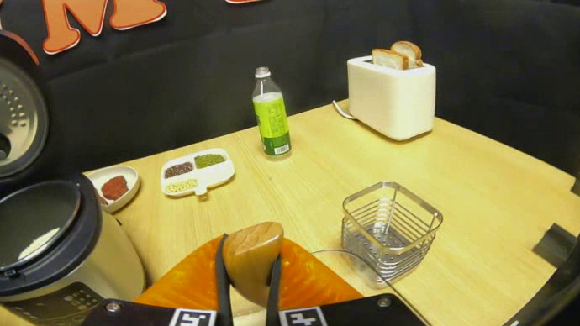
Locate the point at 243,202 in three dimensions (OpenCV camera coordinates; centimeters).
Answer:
(-7.8, 7.8, 46.0)

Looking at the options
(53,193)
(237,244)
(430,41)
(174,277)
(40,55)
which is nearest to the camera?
(174,277)

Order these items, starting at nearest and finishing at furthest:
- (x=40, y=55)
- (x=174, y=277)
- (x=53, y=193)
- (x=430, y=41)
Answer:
1. (x=174, y=277)
2. (x=53, y=193)
3. (x=40, y=55)
4. (x=430, y=41)

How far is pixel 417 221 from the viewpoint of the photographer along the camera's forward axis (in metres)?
0.341

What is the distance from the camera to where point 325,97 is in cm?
84.9

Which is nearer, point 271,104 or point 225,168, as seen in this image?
point 271,104

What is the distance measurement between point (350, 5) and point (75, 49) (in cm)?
83.7

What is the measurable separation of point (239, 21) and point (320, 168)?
48.8 cm

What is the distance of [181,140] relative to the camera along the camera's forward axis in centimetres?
73.6

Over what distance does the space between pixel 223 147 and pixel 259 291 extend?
58.5cm

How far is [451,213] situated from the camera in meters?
0.332

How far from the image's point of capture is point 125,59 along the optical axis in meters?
0.548

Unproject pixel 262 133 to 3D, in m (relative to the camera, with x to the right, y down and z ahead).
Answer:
(-0.055, -0.068, 0.539)

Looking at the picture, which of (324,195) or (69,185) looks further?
(324,195)

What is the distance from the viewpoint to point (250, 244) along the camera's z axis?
11.6 centimetres

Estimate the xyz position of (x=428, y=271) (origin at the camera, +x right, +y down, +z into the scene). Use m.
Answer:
(0.166, 0.150, 0.263)

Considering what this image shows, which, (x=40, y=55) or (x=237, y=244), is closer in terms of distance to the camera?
(x=237, y=244)

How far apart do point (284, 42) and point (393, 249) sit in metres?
0.682

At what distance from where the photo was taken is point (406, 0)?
73.5 centimetres

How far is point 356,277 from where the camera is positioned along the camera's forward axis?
0.933 ft

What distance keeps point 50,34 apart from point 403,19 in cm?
115.8

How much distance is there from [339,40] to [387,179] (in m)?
0.562

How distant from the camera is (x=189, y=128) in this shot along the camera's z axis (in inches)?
28.60
